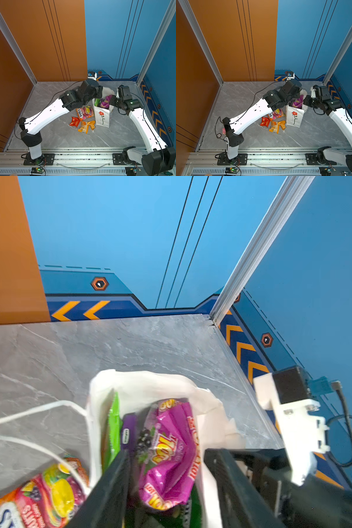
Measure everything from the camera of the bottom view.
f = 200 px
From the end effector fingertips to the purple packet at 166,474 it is 19.3 cm.
